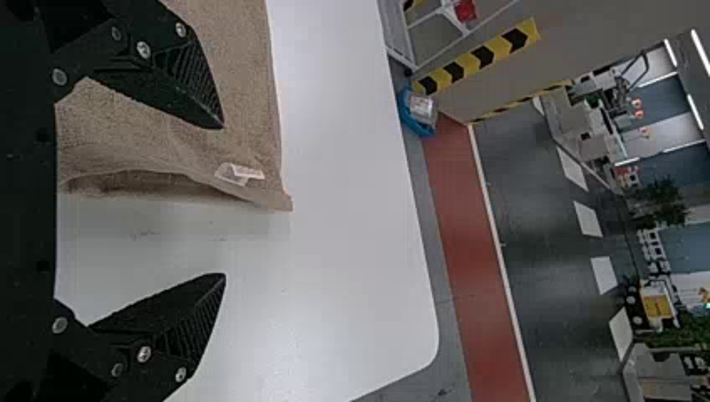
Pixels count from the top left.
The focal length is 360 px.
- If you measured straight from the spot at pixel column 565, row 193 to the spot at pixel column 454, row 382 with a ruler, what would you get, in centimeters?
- 470.6cm
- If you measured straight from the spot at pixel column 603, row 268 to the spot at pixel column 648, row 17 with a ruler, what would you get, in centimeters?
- 560.5cm
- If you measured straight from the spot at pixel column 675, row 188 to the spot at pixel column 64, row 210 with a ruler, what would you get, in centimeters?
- 1471.6cm
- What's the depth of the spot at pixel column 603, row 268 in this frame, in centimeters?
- 633.1cm
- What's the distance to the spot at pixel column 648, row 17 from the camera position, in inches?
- 76.7in
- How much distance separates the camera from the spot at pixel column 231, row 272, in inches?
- 10.3in
